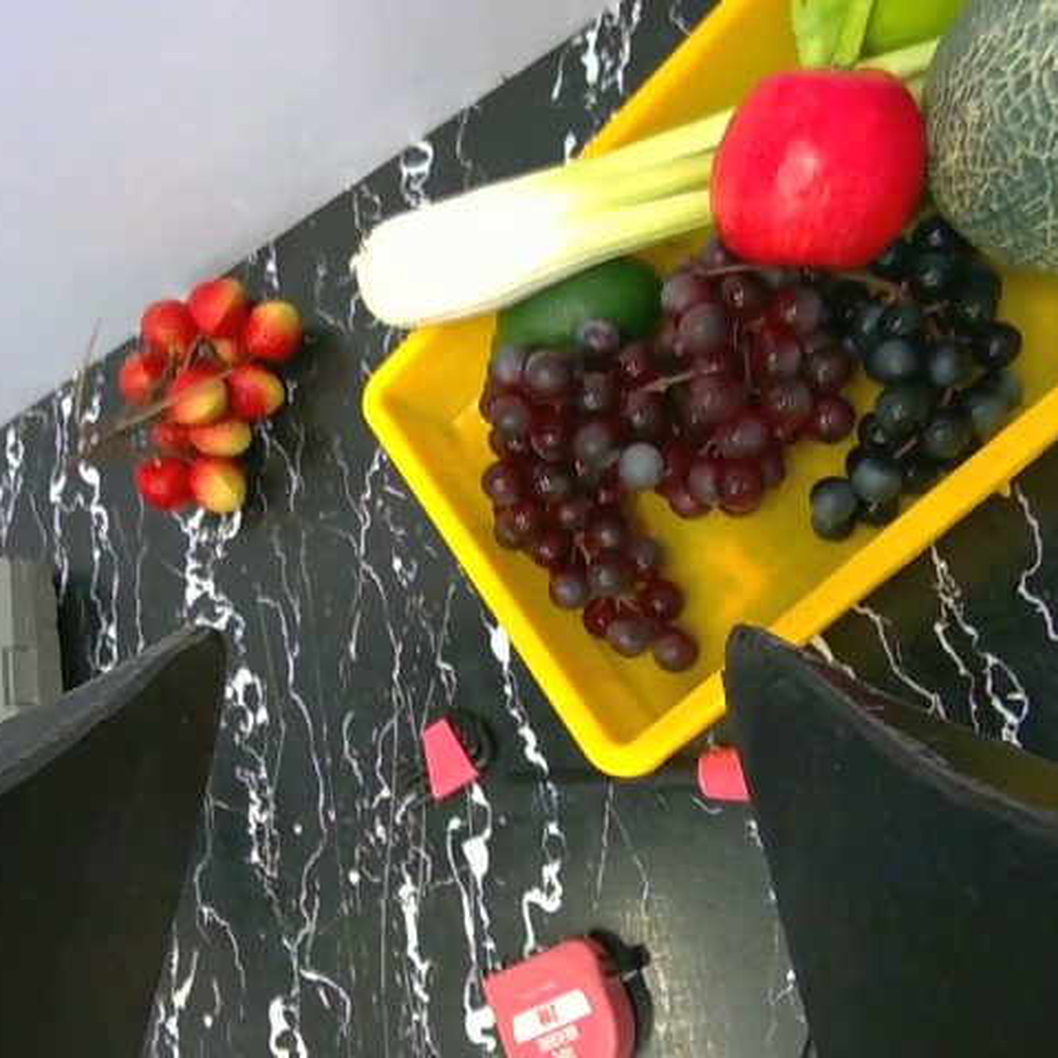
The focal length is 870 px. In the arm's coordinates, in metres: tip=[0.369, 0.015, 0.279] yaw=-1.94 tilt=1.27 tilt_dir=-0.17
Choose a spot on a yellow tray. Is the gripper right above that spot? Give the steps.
Yellow tray: pixel (437, 472)
Spot straight below the gripper: (826, 759)
Offset right in the picture ≈ -0.156 m
Offset up in the picture ≈ 0.145 m
Picture right, in the arm's axes = (cos(yaw), sin(yaw)) = (cos(-1.94), sin(-1.94)) = (-0.361, -0.933)
Picture up, in the arm's axes = (-sin(yaw), cos(yaw)) = (0.933, -0.361)
Move = offset right × picture right + offset up × picture up = -0.156 × (-0.361, -0.933) + 0.145 × (0.933, -0.361) = (0.192, 0.093) m
Goal = tip + move = (0.369, 0.015) + (0.192, 0.093) = (0.561, 0.108) m
Distance to move = √(0.192² + 0.093²) = 0.213 m
Lined up (within 0.02 m)? 0.213 ≥ 0.02, so no
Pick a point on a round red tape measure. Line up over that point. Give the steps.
Round red tape measure: pixel (565, 1003)
Spot straight below the gripper: (826, 759)
Offset right in the picture ≈ -0.117 m
Offset up in the picture ≈ -0.098 m
Picture right, in the arm's axes = (cos(yaw), sin(yaw)) = (cos(-1.94), sin(-1.94)) = (-0.361, -0.933)
Picture up, in the arm's axes = (-sin(yaw), cos(yaw)) = (0.933, -0.361)
Move = offset right × picture right + offset up × picture up = -0.117 × (-0.361, -0.933) + (-0.098) × (0.933, -0.361) = (-0.049, 0.145) m
Goal = tip + move = (0.369, 0.015) + (-0.049, 0.145) = (0.320, 0.160) m
Distance to move = √((-0.049)² + 0.145²) = 0.153 m
Lined up before the move (within 0.02 m)? 0.153 ≥ 0.02, so no
